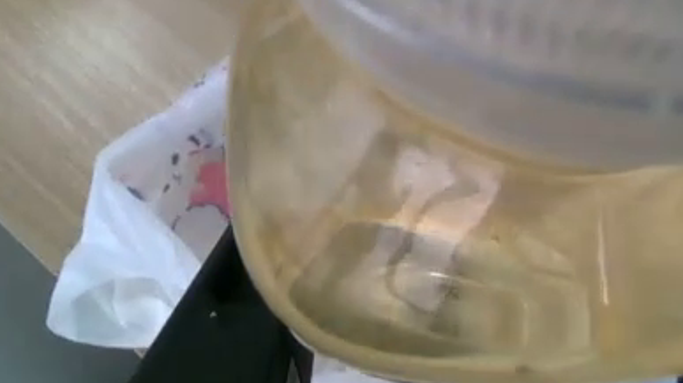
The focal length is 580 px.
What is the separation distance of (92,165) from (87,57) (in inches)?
3.21

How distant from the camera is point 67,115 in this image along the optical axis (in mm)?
404

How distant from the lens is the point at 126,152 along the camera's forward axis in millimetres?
306

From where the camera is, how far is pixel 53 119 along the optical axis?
40.3 cm

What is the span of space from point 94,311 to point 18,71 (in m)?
0.24

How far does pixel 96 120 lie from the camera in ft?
1.32

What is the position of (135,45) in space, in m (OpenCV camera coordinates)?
(-0.141, -0.103, 0.421)

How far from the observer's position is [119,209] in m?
0.29

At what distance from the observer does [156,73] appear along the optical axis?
41.2 centimetres

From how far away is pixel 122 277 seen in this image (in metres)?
0.27

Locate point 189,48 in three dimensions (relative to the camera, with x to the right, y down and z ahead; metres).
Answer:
(-0.104, -0.102, 0.418)

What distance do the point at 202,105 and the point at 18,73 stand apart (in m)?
0.16

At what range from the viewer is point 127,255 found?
0.28m

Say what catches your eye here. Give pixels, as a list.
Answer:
- bottle (553, 191)
